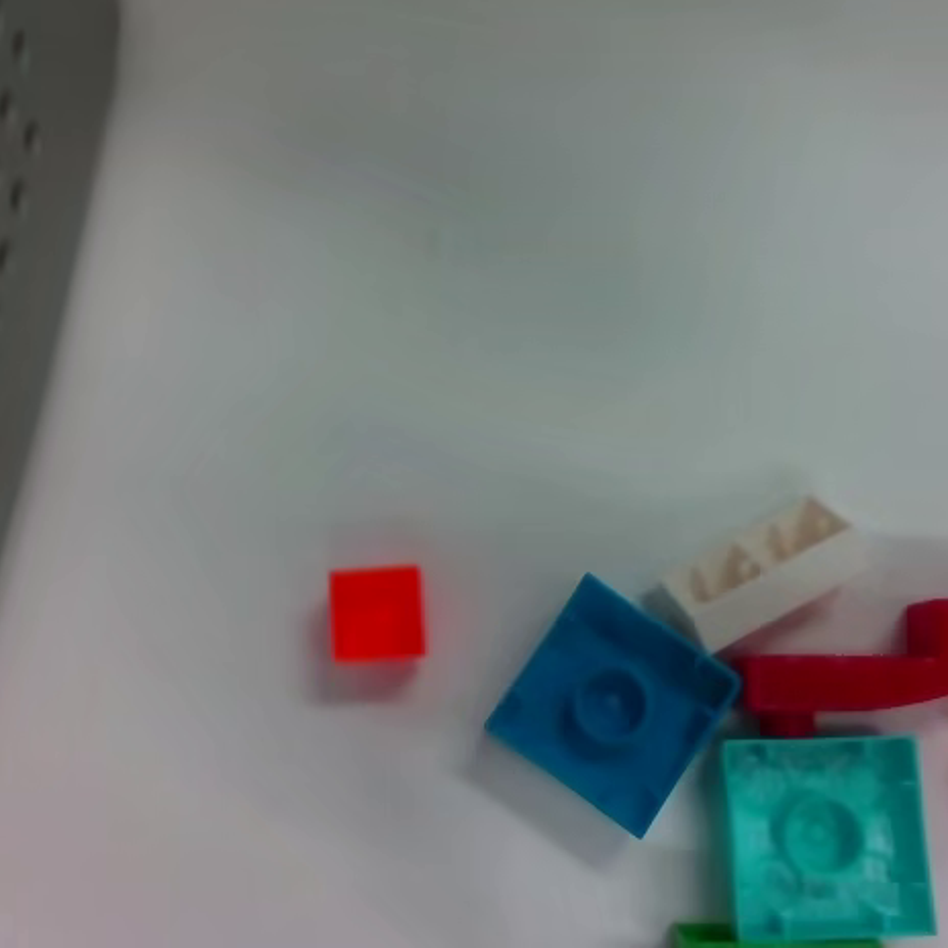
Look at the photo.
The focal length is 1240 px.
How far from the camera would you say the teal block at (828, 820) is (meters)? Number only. 0.206
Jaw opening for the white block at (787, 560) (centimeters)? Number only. 1.7
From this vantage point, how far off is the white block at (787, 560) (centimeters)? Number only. 20.9
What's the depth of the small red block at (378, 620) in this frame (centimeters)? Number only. 21.0
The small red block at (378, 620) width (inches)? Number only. 0.6
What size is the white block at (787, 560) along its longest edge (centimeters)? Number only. 3.2
